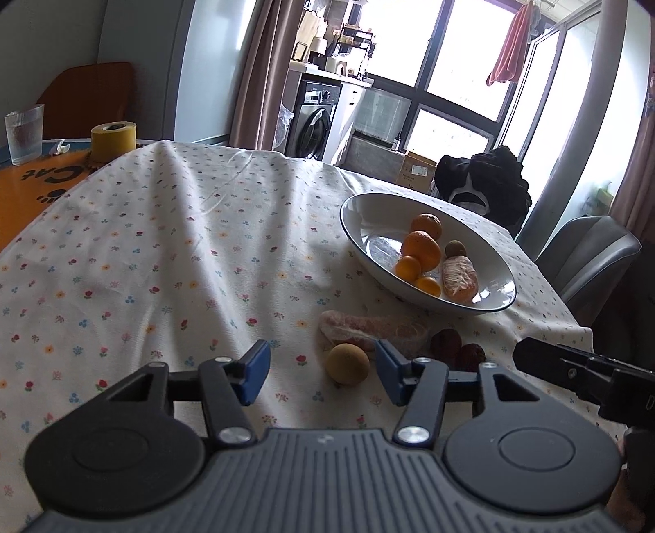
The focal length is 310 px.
What's the range from the camera to the floral tablecloth near <164, 254>?
about 23 centimetres

From where the camera sits, does point <268, 83> lie nearer than the round tan longan-like fruit near <347, 363>?
no

How far into the scene is the wrapped sausage near <369, 332>, counting from the camera?
about 21 centimetres

